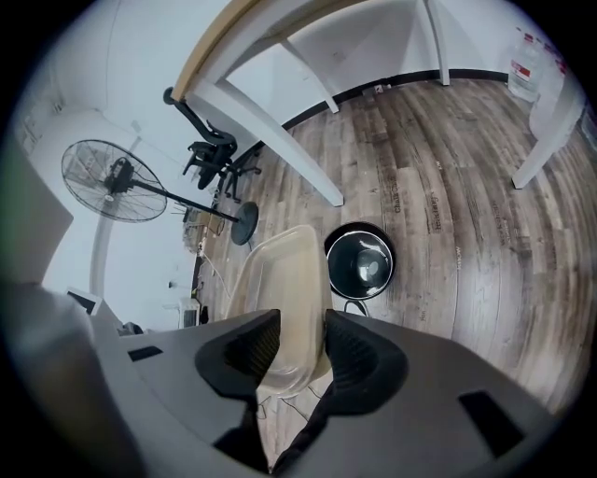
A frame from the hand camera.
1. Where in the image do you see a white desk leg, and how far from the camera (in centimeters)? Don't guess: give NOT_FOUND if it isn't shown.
(270,132), 34.3 centimetres
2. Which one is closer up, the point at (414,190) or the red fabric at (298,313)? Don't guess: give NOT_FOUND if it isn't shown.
NOT_FOUND
